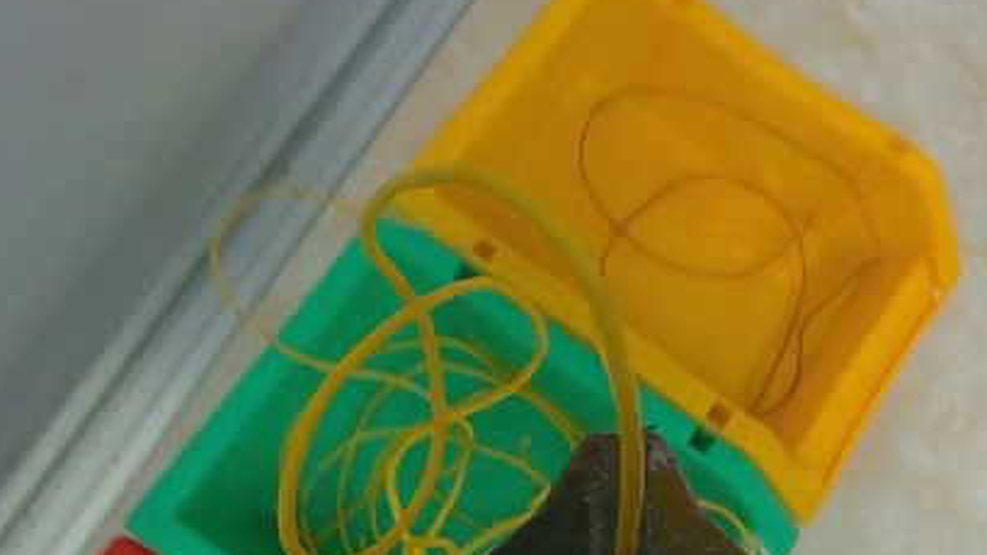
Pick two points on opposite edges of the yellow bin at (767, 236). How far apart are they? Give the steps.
Physical size ≈ 17.8 cm
Edges: (514, 46), (896, 365)
Size in pixels = √((896 - 514)² + (365 - 46)²) = 498 px
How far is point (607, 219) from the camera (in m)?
0.380
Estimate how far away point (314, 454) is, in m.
0.346
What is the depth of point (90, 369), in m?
0.386
